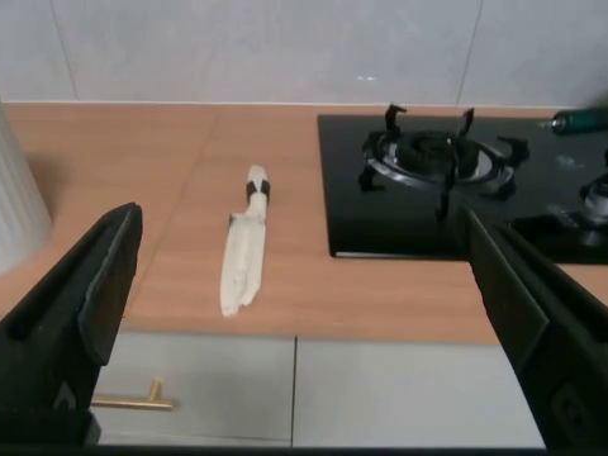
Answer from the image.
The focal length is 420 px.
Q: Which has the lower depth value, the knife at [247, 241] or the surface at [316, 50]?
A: the knife at [247, 241]
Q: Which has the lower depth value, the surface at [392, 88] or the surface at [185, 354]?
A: the surface at [185, 354]
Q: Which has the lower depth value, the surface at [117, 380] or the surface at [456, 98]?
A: the surface at [117, 380]
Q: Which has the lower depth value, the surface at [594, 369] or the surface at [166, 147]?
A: the surface at [594, 369]
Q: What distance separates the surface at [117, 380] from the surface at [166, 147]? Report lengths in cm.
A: 35 cm
